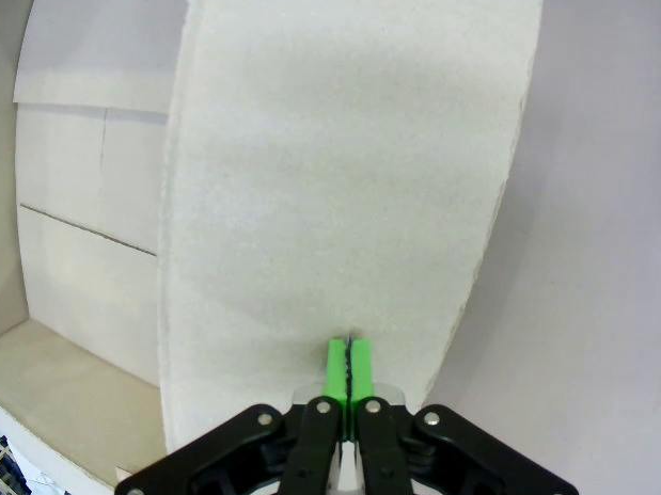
Taking depth into account, the spot at (334, 113) and the spot at (114, 68) are 201 mm apart.
By my estimate, the spot at (125, 440) is 230 mm from the camera.
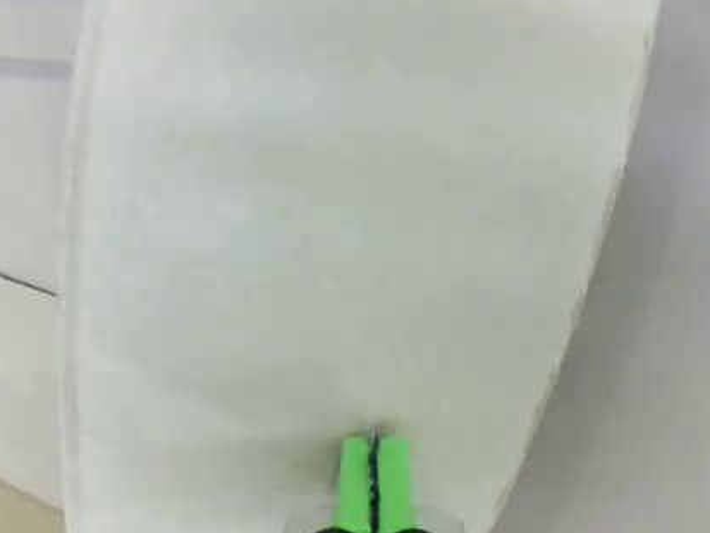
Taking depth into account, the spot at (662, 2) and the spot at (643, 530) are 207 mm apart.
By my estimate, the spot at (463, 231) is 115 mm from the camera.
